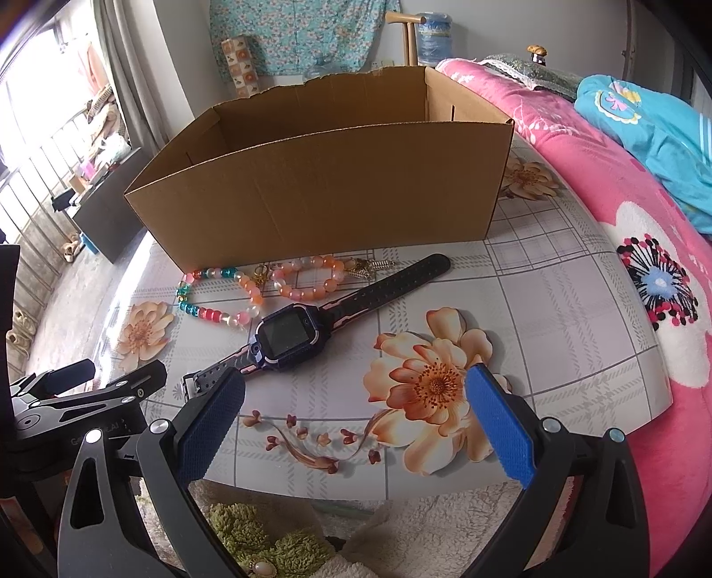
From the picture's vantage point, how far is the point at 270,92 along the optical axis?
0.918 ft

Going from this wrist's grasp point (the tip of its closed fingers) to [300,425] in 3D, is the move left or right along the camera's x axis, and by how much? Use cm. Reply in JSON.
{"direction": "left", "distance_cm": 3.5}

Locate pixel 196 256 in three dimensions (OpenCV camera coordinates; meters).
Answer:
(-0.146, -0.035, 0.222)

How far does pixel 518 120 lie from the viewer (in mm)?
338

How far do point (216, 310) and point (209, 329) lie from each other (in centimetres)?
1.8

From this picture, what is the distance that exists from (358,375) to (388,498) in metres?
0.083

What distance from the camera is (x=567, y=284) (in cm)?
17.1

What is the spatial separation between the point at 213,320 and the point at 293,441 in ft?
0.387

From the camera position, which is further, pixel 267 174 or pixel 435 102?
pixel 435 102

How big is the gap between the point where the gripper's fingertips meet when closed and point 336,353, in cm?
5.5

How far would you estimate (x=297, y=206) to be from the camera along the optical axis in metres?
0.185

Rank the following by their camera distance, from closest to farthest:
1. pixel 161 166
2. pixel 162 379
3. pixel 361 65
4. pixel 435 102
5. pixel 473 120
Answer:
pixel 162 379 < pixel 473 120 < pixel 161 166 < pixel 435 102 < pixel 361 65

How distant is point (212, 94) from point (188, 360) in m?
2.018

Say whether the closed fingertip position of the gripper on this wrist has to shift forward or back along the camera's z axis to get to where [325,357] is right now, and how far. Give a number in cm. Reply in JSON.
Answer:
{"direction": "forward", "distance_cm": 5.3}

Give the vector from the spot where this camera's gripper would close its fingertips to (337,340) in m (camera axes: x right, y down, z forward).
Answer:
(-0.012, -0.004, 0.059)

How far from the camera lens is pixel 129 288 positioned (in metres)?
0.251

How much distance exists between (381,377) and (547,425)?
0.383 ft

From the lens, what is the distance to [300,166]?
15.6 cm

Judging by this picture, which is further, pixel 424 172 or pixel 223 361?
pixel 223 361

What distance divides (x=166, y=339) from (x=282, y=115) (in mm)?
315

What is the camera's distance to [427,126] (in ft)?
0.435

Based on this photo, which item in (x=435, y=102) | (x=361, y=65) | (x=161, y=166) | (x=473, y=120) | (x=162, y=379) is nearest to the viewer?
(x=162, y=379)

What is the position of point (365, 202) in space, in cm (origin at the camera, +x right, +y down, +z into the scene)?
(0.8, -6.4, 18.4)

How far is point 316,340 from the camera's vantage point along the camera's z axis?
0.574 feet

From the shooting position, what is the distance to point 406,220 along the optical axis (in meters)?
0.200

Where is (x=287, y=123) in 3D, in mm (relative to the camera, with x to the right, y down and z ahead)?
(-92, -239, 321)
